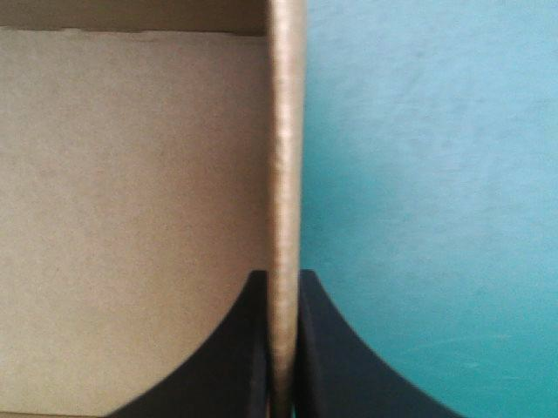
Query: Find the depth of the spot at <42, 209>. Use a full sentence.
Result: The distance between the lens and the spot at <42, 209> is 177 mm.
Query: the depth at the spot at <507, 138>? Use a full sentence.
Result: The estimated depth of the spot at <507, 138> from the camera is 174 mm.
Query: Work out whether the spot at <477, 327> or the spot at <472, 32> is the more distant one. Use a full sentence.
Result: Comparing the spot at <472, 32> and the spot at <477, 327>, the more distant object is the spot at <477, 327>.
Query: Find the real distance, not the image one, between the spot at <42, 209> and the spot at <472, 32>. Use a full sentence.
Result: The spot at <42, 209> and the spot at <472, 32> are 183 mm apart.
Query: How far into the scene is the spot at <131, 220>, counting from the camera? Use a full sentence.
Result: Relative to the camera, the spot at <131, 220> sits at a depth of 177 mm.
